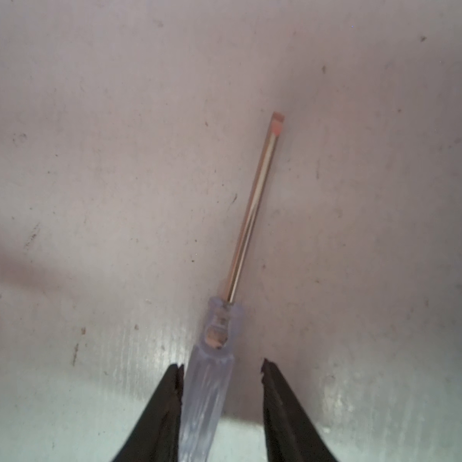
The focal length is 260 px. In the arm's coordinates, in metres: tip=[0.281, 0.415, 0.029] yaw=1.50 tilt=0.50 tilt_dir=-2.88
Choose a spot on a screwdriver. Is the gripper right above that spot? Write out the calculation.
Screwdriver: at (217, 332)
Spot straight below the gripper: (219, 363)
Offset right in the image ≈ -0.002 m
Offset up in the image ≈ 0.011 m
Image right, in the arm's axes = (cos(yaw), sin(yaw)) = (cos(1.50), sin(1.50)) = (0.071, 0.997)
Image up, in the arm's axes = (-sin(yaw), cos(yaw)) = (-0.997, 0.071)
Move = offset right · image right + offset up · image up = -0.002 · (0.071, 0.997) + 0.011 · (-0.997, 0.071) = (-0.011, -0.001) m
Target = tip + move = (0.281, 0.415) + (-0.011, -0.001) = (0.270, 0.414) m
Distance to move = √((-0.011)² + (-0.001)²) = 0.011 m
Lined up (within 0.02 m)? 0.011 < 0.02, so yes
